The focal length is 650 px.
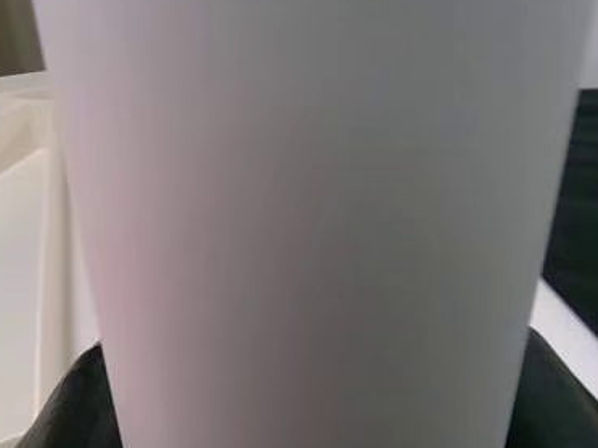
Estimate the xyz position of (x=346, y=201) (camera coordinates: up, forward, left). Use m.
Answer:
(0.002, 0.051, -0.004)

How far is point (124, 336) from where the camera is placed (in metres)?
0.05

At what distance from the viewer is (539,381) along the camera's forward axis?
0.07 meters

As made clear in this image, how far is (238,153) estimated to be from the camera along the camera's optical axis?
1.98 inches

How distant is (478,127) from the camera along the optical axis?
0.176 feet

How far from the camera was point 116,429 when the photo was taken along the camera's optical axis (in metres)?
0.06

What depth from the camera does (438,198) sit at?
53mm

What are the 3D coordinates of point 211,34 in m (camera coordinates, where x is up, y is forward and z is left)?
(0.014, 0.048, 0.006)

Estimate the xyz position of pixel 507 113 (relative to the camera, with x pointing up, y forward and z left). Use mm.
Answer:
(9, 55, -17)

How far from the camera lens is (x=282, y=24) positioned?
47mm

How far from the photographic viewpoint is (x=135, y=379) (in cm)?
5.4

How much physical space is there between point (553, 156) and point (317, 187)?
0.076ft

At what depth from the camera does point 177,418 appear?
0.171 ft

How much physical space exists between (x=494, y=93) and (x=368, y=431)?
2.9cm

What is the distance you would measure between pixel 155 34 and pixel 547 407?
4.8 cm

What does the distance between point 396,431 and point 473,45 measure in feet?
0.10
